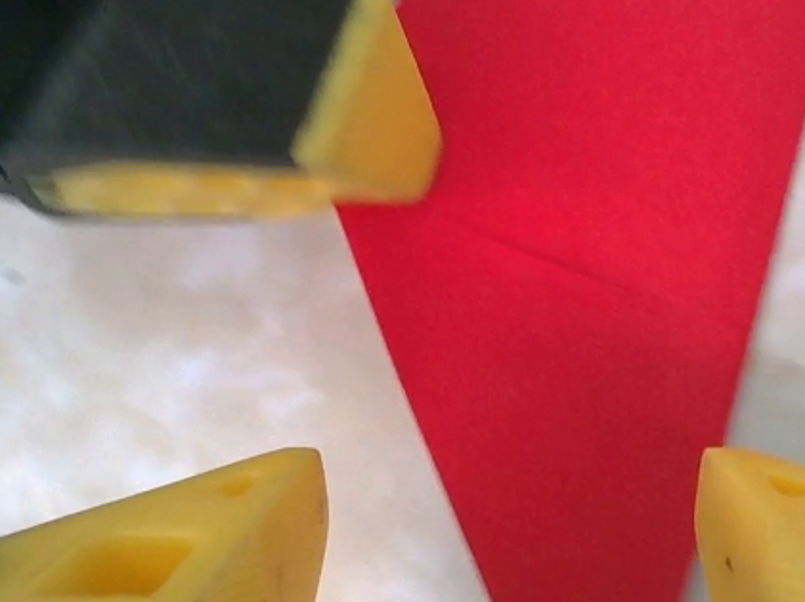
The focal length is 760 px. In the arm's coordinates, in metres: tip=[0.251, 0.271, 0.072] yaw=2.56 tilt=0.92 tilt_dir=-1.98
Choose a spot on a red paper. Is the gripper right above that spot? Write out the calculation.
Red paper: pixel (616, 48)
Where the gripper would land: (582, 515)
Offset right in the image ≈ 0.014 m
Offset up in the image ≈ 0.108 m
Image right, in the arm's axes = (cos(yaw), sin(yaw)) = (cos(2.56), sin(2.56)) = (-0.836, 0.549)
Image up, in the arm's axes = (-sin(yaw), cos(yaw)) = (-0.549, -0.836)
Move = offset right · image right + offset up · image up = 0.014 · (-0.836, 0.549) + 0.108 · (-0.549, -0.836) = (-0.071, -0.083) m
Target = tip + move = (0.251, 0.271) + (-0.071, -0.083) = (0.180, 0.188) m
Length of the move = √((-0.071)² + (-0.083)²) = 0.109 m
Lined up (within 0.02 m)? 0.109 ≥ 0.02, so no
